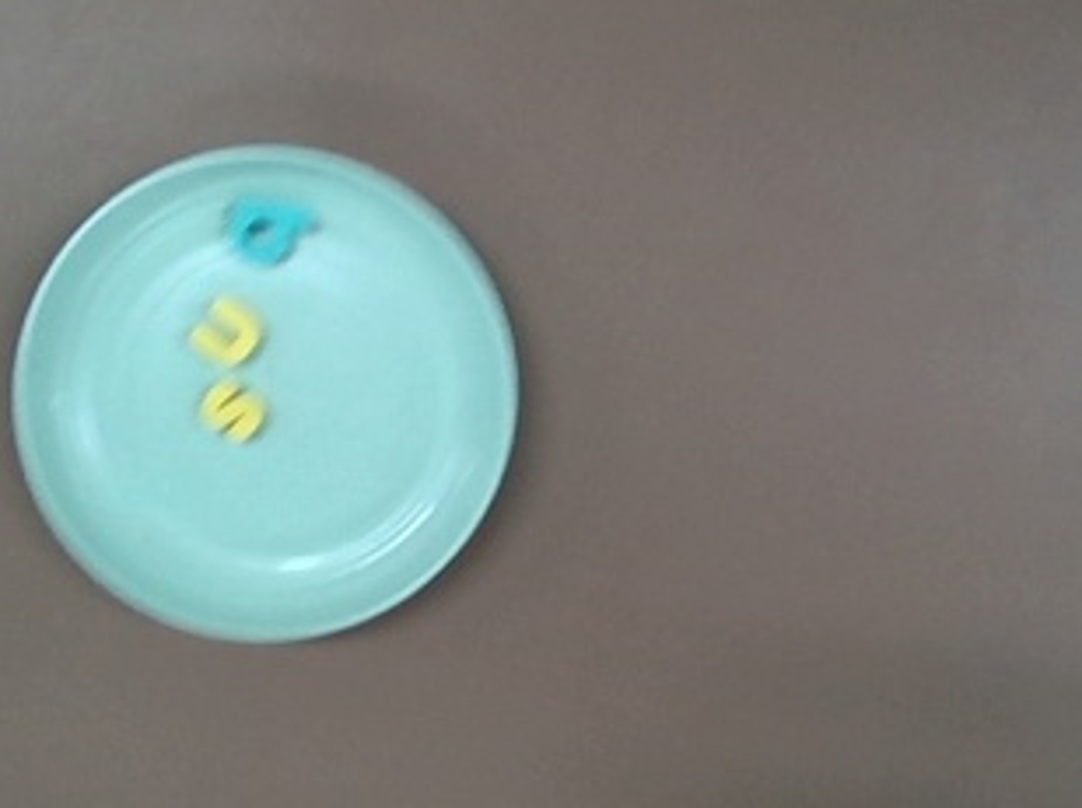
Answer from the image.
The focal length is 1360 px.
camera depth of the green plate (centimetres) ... 56.8
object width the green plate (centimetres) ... 20.0
